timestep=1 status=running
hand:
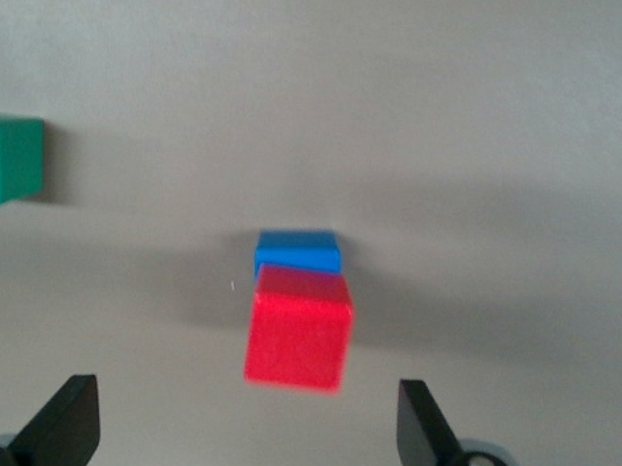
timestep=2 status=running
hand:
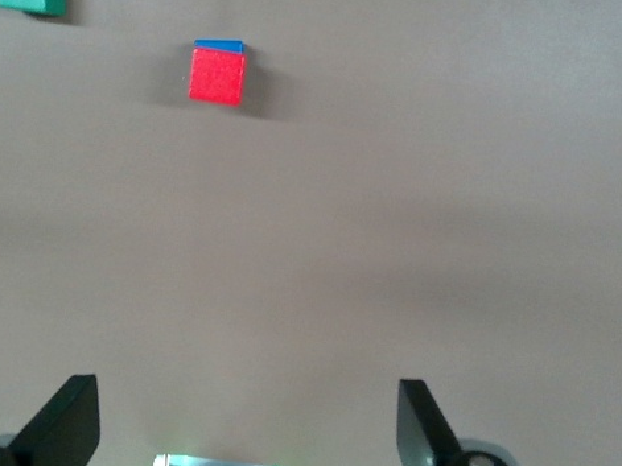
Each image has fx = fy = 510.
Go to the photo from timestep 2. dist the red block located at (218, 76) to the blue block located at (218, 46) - 36 mm
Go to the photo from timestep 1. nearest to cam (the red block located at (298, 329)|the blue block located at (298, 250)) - the red block
